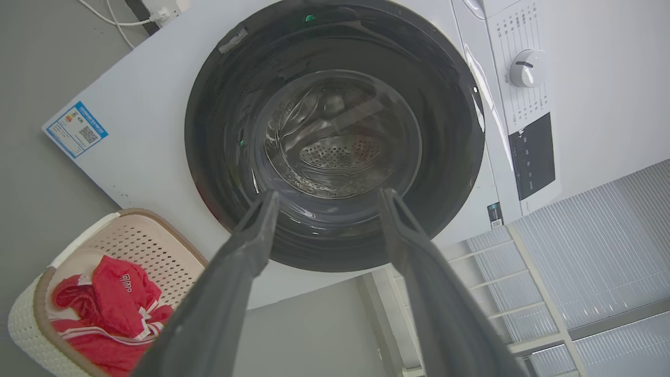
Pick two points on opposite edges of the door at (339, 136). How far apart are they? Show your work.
Physical span ≈ 47.8 cm
Opposite edges: (185, 136), (483, 136)
Apparent span = 483 - 185 = 298 px
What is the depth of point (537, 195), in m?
0.519
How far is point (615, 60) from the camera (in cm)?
40.9
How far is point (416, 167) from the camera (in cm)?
46.7
